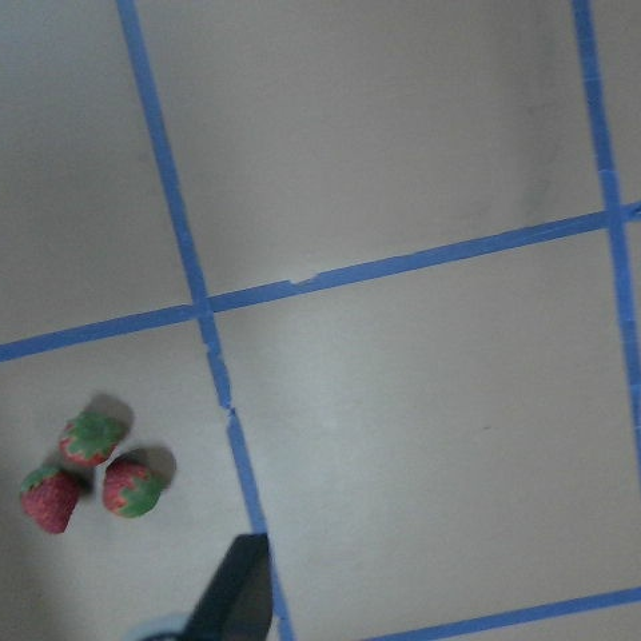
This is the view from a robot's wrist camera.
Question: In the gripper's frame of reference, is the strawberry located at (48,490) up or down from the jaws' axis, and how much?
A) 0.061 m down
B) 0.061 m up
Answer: A) 0.061 m down

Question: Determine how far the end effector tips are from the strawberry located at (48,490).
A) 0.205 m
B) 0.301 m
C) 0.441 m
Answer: B) 0.301 m

